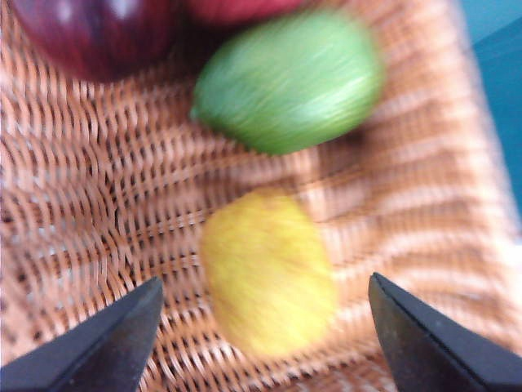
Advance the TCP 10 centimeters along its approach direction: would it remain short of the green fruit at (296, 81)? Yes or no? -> No.
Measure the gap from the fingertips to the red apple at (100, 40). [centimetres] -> 11.4 centimeters.
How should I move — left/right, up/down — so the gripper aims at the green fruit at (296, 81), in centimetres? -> Right 1.1 centimeters and up 6.2 centimeters.
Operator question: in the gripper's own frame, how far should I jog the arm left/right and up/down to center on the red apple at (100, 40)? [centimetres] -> Left 6.6 centimeters and up 7.7 centimeters.
